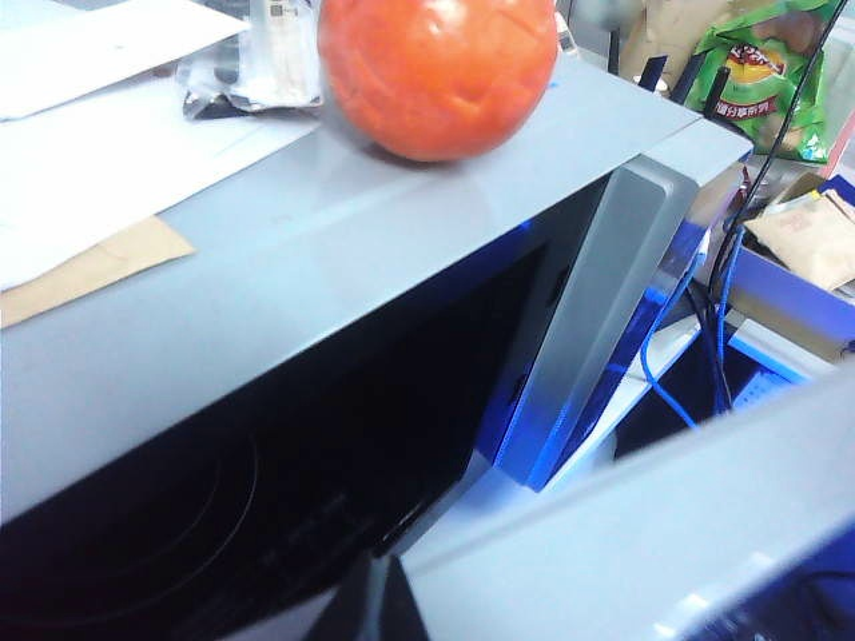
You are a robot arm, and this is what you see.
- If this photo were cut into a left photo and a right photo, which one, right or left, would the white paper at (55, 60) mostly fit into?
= left
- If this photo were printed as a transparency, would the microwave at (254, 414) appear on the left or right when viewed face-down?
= right
